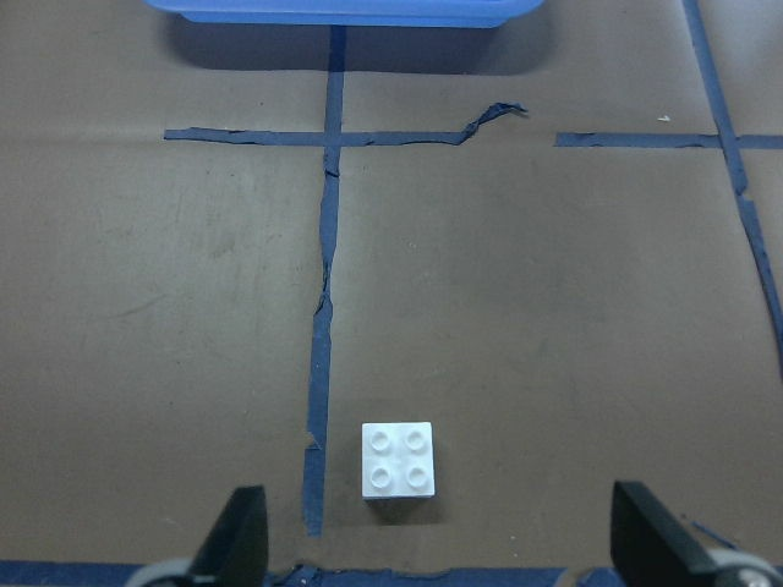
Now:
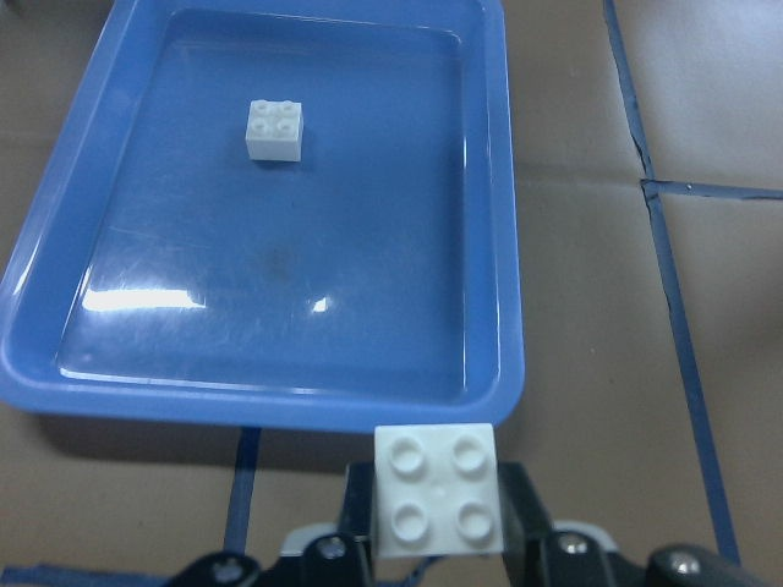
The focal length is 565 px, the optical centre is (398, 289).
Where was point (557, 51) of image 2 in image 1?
out of view
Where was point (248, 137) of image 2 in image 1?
out of view
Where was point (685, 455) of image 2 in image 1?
[685, 55]
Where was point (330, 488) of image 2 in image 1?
[406, 78]
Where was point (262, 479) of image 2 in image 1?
[350, 76]
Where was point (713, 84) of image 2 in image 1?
out of view
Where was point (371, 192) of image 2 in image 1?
out of view
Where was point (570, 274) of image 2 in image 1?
out of view
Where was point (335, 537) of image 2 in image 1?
on the gripper
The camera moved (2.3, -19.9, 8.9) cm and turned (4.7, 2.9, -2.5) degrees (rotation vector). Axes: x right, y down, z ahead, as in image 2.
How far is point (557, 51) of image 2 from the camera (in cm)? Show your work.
Match in image 1: out of view, so can't triangulate
Depth: about 43.4 cm
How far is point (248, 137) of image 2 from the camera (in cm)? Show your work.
Match in image 1: out of view, so can't triangulate
Depth: about 34.7 cm
